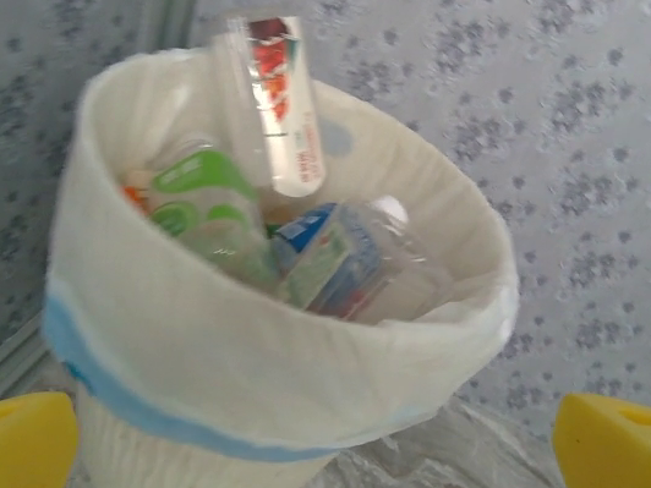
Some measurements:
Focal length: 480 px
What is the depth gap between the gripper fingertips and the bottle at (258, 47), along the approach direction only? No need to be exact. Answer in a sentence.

Along the gripper's pointing direction, the bottle at (258, 47) lies ahead of the fingertips by 26 centimeters.

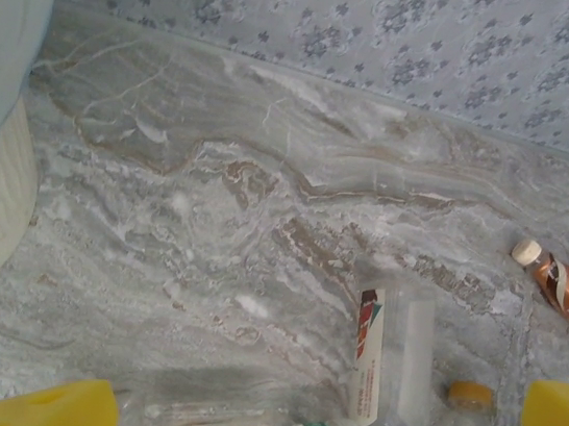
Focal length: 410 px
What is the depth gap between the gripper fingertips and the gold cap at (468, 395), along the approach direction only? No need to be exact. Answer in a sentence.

Along the gripper's pointing direction, the gold cap at (468, 395) lies ahead of the fingertips by 24 centimeters.

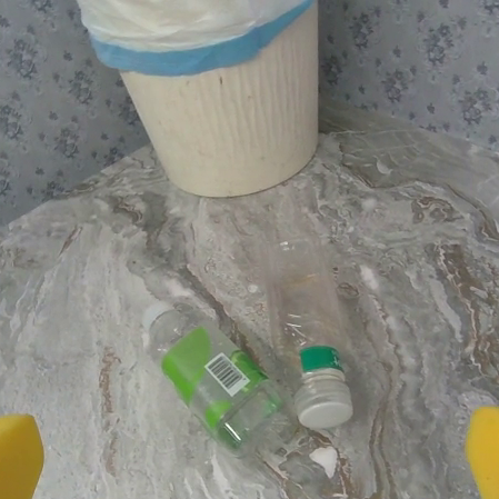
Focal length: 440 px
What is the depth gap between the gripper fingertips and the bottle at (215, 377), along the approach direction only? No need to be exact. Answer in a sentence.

Along the gripper's pointing direction, the bottle at (215, 377) lies ahead of the fingertips by 18 centimeters.

